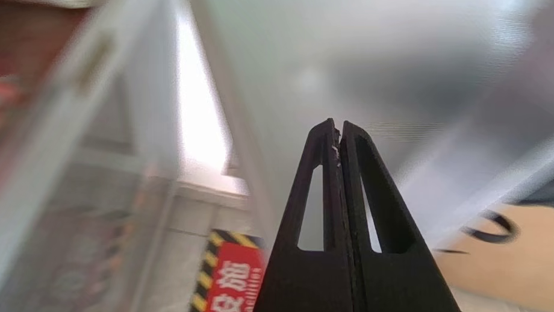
Of the point at [12, 156] and the point at [236, 282], nearest the camera position is the point at [12, 156].
Straight-line distance, the point at [188, 272] to the point at [236, 282]: 5.7 inches.
distance from the point at [12, 156] to the point at [207, 200] is roughly 37.0 inches
The straight-line distance between the point at [178, 92] and the point at [29, 246] is 21.5 inches.
Between the point at [178, 92] and the point at [206, 235], the greater distance from the camera belongs to the point at [206, 235].
The point at [188, 272] sits 46.0 inches from the camera.
